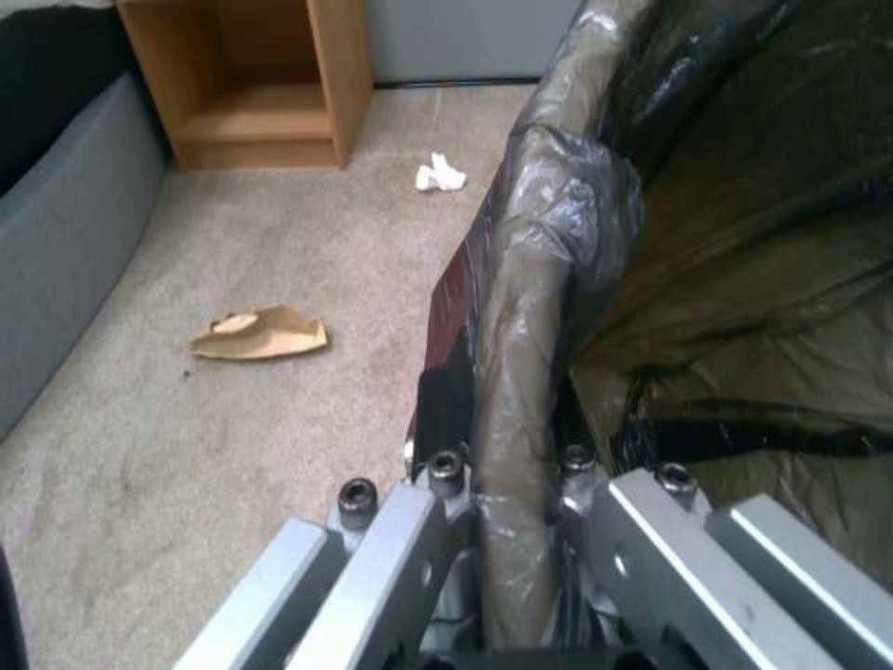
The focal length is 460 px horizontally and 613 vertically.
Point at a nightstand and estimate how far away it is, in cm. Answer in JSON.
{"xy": [251, 84], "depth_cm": 106.9}
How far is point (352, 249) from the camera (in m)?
0.821
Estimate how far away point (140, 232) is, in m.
0.866
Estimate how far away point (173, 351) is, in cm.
71.4
